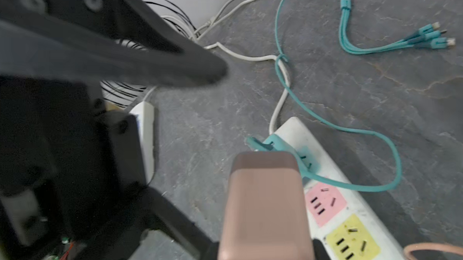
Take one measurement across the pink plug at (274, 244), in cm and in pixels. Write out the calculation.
Real size ≈ 2.5 cm
Edges: (219, 244), (312, 244)
Size in the image = 312 − 219 = 93 px
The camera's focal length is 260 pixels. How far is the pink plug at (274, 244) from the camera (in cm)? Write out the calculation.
Depth = focal length × real size / size in the image = 260 × 2.5 / 93 = 7.0 cm
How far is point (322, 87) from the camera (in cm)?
35.4
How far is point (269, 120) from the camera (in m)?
0.378
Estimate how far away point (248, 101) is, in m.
0.423
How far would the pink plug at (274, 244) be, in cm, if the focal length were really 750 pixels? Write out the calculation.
Depth = focal length × real size / size in the image = 750 × 2.5 / 93 = 20.2 cm
